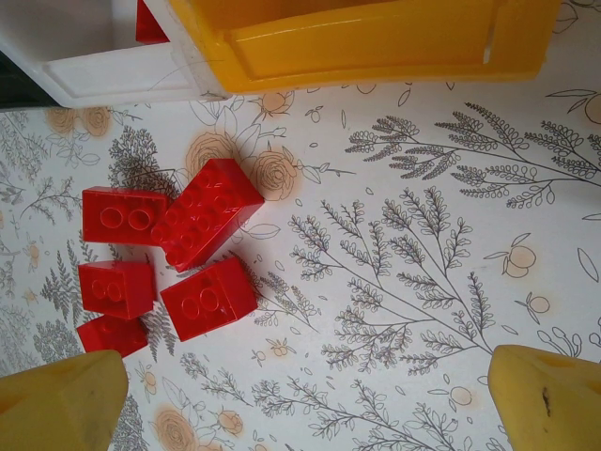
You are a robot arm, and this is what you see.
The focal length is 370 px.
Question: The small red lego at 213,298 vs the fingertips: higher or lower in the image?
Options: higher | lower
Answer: higher

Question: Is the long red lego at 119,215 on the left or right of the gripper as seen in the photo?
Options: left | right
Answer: left

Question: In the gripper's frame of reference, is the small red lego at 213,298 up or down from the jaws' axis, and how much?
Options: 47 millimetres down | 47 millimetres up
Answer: 47 millimetres down

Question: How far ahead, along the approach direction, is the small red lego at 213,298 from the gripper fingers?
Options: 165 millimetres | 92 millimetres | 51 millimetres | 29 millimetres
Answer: 92 millimetres

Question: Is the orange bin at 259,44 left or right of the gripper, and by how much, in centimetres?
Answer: 1.7 centimetres left.

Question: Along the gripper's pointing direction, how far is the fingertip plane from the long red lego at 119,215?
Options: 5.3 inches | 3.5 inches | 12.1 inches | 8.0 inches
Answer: 5.3 inches

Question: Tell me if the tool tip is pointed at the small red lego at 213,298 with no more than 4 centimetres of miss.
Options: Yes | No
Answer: No

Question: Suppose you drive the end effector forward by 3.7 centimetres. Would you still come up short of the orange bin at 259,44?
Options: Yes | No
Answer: Yes

